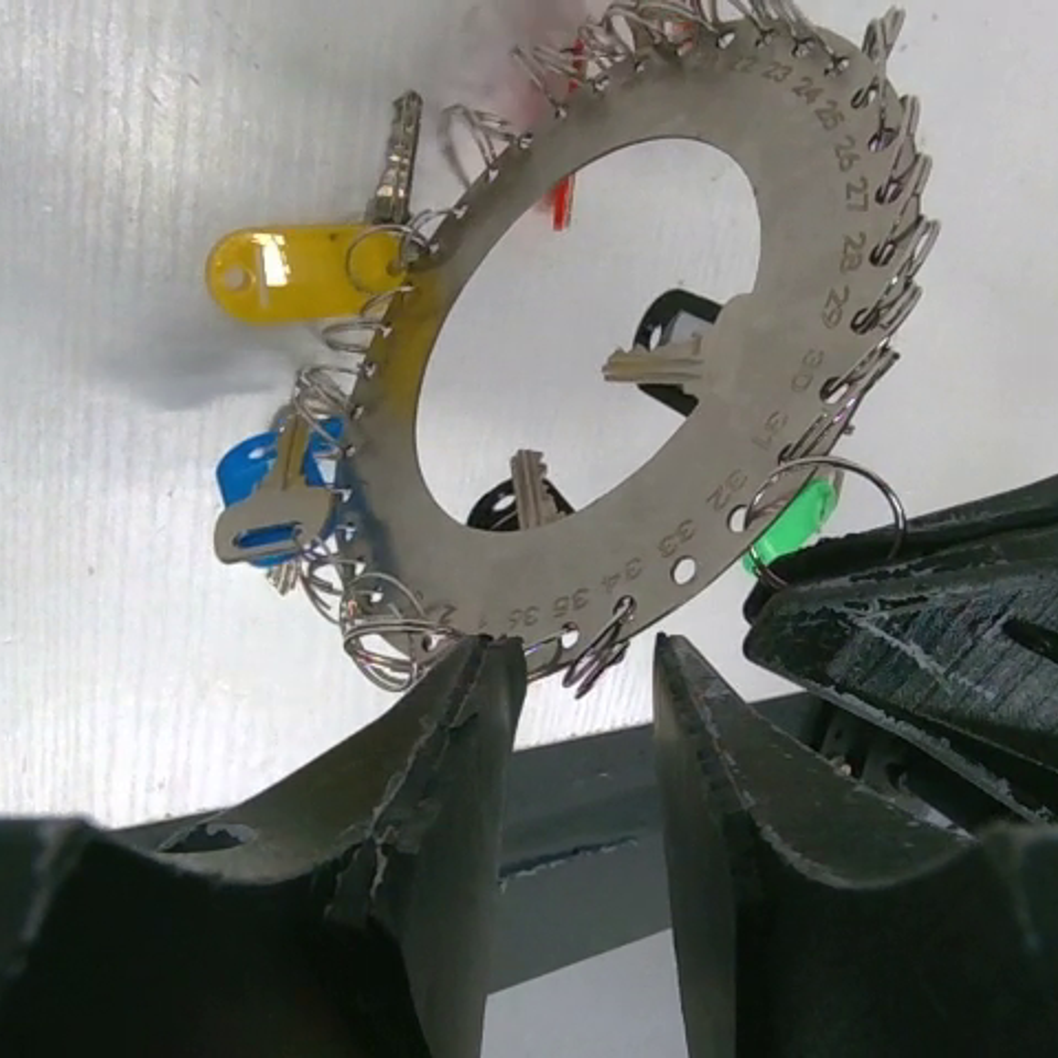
To centre the yellow tag at [287, 274] in the photo, should the camera be panned left or right?
left
Turned upside down by a half turn, would the image show the silver key at [287, 505] in its left half?
no
If the arm reached for the image centre instead of the yellow tag at [287, 274], which way would it need to shift to reach the yellow tag at [287, 274], left or right?
left
